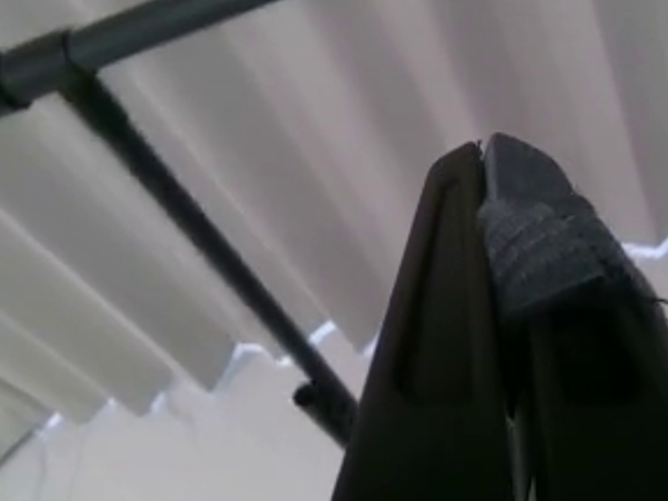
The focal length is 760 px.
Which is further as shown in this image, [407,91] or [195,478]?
[195,478]

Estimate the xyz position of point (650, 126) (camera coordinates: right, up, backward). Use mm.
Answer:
(551, 213, -1235)

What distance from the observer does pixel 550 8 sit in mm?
1074

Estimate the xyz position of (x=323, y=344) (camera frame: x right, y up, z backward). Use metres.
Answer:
(-0.014, -0.204, -1.675)

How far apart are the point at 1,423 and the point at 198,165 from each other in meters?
0.952

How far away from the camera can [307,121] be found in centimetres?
126.2

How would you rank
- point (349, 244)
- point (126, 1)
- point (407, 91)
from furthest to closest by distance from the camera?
point (349, 244) > point (407, 91) > point (126, 1)

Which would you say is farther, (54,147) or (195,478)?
(195,478)

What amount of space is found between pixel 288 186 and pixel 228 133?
0.541ft

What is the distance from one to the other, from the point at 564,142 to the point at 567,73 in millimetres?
152

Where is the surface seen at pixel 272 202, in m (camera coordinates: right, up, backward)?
(-0.104, 0.087, -1.375)

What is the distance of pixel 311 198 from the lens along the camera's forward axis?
1405 millimetres

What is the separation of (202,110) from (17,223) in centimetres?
42.4

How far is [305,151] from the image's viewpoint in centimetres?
132.4

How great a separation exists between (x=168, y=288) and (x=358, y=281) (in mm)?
389

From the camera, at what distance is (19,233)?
141.0cm

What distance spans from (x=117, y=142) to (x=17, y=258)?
111.0 cm

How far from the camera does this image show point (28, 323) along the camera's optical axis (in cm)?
159.8

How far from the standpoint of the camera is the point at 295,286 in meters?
1.558

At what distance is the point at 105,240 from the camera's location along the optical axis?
1478 mm

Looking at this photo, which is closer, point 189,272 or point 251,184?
point 251,184

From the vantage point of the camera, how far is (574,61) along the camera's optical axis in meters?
1.142

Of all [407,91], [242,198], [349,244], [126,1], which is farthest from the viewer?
[349,244]
